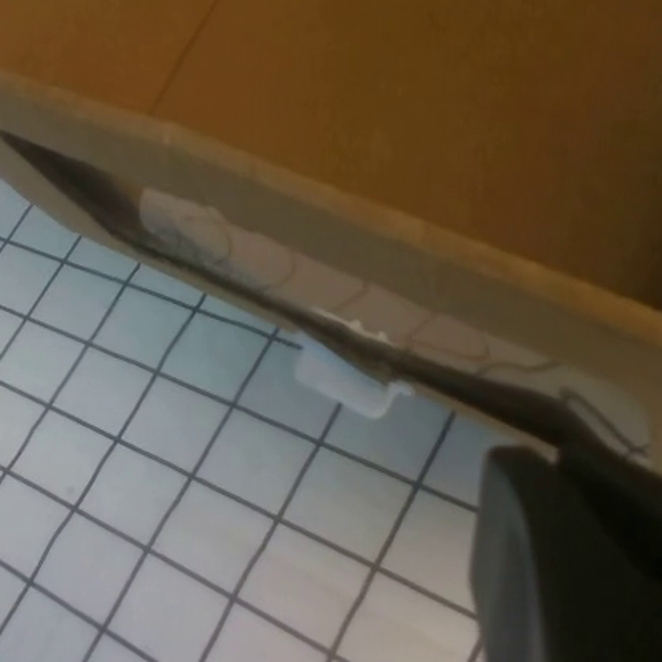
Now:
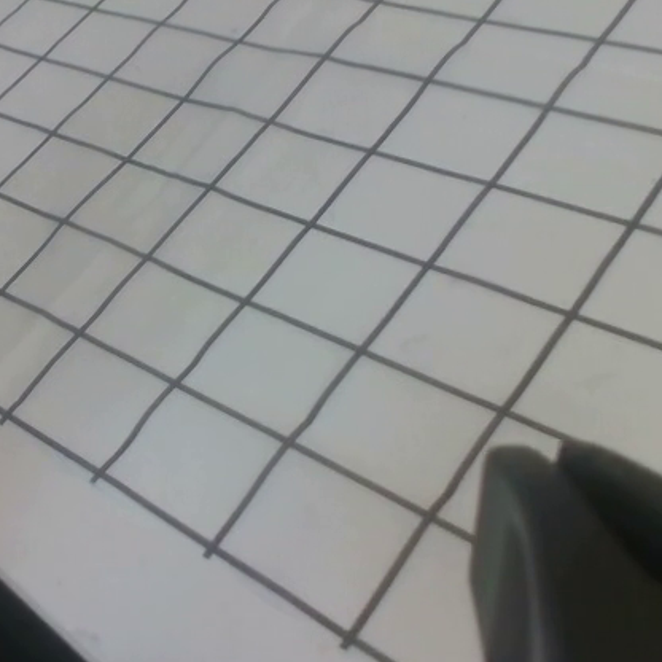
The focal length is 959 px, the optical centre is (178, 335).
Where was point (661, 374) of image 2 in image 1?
out of view
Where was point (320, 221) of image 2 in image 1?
out of view
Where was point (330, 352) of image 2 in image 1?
out of view
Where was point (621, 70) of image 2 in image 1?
[390, 609]
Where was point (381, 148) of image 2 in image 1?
out of view
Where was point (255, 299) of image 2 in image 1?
out of view
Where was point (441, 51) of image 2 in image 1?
[244, 557]
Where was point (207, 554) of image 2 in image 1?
out of view
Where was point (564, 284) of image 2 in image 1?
out of view
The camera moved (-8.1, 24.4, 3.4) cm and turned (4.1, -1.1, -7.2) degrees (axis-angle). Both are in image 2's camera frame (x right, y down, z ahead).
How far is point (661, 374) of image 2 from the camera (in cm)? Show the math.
Match in image 1: out of view, so can't triangulate
Depth by eye ≈ 26.9 cm
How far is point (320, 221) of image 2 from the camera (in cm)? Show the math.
Match in image 1: out of view, so can't triangulate
Depth by eye ≈ 34.3 cm
